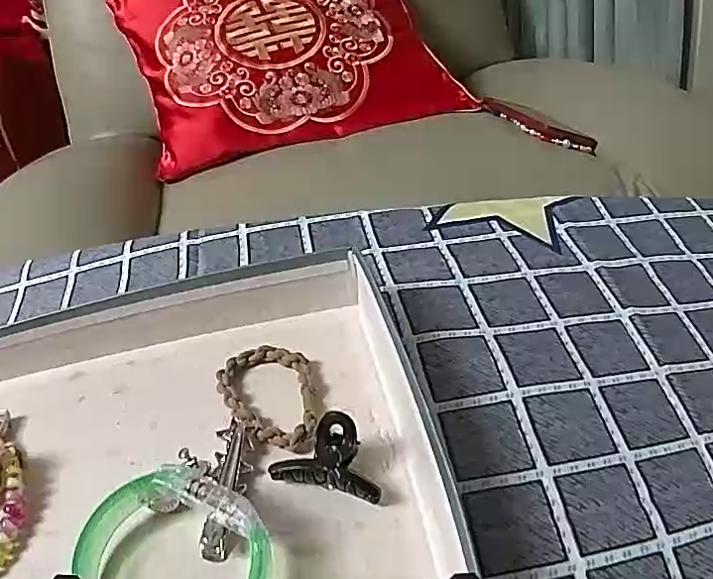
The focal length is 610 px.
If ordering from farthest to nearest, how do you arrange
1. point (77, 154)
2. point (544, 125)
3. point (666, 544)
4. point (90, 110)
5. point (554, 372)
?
1. point (90, 110)
2. point (77, 154)
3. point (544, 125)
4. point (554, 372)
5. point (666, 544)

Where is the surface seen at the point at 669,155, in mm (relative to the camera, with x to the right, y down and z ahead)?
(349, -166, 610)

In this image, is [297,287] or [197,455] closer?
[197,455]

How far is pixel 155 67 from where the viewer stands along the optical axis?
0.78 metres

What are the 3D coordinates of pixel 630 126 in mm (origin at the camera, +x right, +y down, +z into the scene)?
(328, -209, 667)

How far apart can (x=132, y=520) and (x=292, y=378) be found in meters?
0.10

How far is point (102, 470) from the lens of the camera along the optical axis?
240 mm

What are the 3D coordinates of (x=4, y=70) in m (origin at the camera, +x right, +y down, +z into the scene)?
(-0.666, -0.480, 1.026)

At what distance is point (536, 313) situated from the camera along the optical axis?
309mm

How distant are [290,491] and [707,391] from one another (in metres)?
0.20

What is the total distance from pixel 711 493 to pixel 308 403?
181 mm

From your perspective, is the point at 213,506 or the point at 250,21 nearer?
the point at 213,506

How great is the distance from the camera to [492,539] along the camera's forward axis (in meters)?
0.21

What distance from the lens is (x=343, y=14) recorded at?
785mm

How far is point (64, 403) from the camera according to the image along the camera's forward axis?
10.84 inches

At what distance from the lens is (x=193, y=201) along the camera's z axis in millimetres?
677

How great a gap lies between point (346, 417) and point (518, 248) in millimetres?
183

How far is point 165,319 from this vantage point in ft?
0.98

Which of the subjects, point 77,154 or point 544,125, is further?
point 77,154

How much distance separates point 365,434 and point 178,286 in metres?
0.12

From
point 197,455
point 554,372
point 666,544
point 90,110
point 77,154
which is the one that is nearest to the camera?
point 666,544

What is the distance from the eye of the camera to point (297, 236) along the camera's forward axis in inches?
15.15

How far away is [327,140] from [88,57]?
1.547 ft
